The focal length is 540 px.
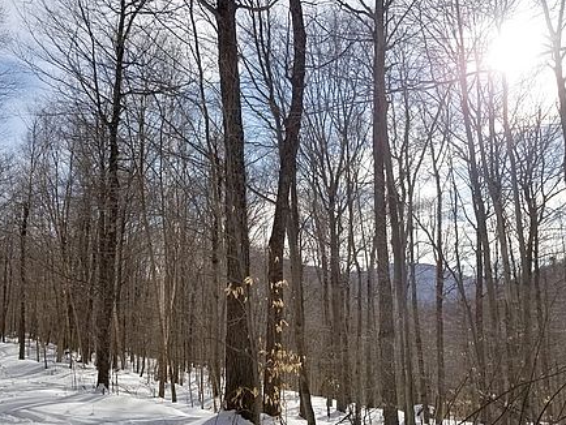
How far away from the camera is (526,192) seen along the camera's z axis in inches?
669

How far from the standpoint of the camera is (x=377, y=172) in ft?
28.0

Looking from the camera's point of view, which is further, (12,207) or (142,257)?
(12,207)

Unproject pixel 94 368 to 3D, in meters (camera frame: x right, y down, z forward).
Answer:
(-7.48, 6.18, 20.83)

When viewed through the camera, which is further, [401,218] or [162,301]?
[401,218]

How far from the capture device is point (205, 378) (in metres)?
23.0

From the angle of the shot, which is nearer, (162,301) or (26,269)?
(162,301)

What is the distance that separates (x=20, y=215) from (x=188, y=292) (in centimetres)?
1218

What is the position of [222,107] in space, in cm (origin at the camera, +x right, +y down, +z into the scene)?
(-86, -148, 756)

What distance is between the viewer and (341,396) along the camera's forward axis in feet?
56.0

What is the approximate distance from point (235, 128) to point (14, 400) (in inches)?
326

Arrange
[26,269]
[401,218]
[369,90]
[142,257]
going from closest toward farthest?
[369,90] → [401,218] → [142,257] → [26,269]

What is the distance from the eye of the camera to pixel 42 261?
24415 millimetres

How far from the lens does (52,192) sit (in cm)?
2289

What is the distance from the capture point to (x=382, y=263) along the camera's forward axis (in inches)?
361

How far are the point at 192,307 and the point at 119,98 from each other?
7046mm

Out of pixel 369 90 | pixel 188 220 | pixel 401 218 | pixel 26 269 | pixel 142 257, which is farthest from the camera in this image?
pixel 26 269

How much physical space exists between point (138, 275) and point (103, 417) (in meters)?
18.8

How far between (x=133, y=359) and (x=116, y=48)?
19.8m

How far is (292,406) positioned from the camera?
1752 cm

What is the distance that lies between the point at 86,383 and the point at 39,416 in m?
6.34

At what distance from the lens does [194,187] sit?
11.7 meters

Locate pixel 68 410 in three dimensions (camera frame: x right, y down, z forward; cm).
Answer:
(-396, 365, 967)
